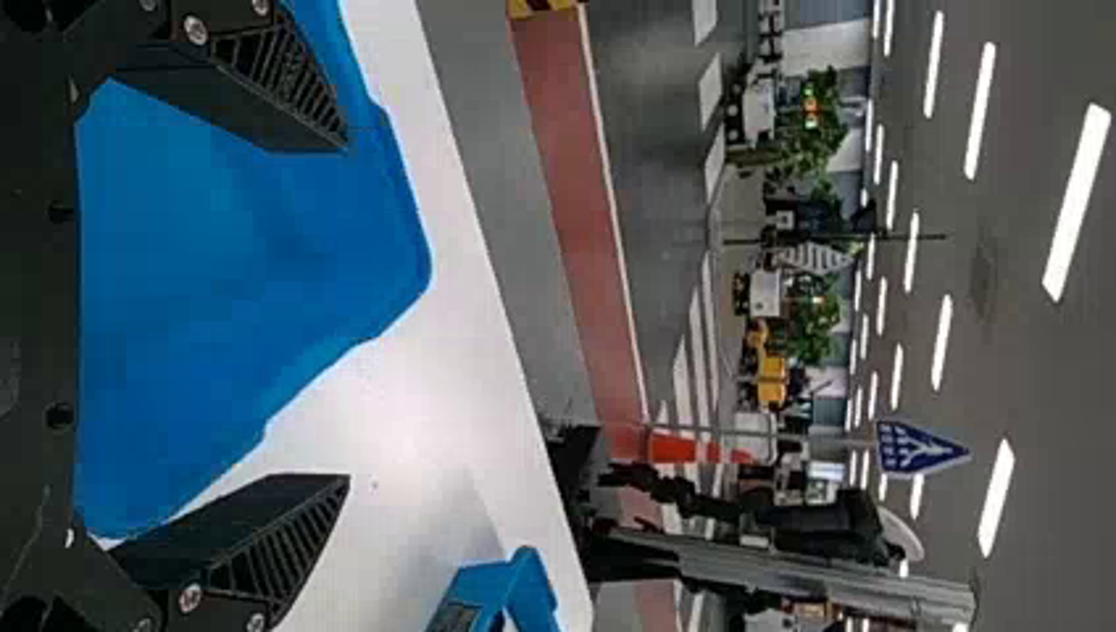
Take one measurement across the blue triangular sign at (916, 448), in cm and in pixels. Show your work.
Actual size: about 51.0 cm
Edge pixels: (877, 448), (967, 448)
Size in the image = 967 - 877 = 90 px
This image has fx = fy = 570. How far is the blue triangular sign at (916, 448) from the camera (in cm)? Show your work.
Distance from the camera = focal length * actual size / size in the image = 570 * 51.0 / 90 = 323.0 cm
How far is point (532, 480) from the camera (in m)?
0.72
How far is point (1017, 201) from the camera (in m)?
4.59
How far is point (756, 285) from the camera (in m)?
9.31
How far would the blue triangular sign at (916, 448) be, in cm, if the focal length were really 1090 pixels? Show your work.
Distance from the camera = focal length * actual size / size in the image = 1090 * 51.0 / 90 = 617.7 cm
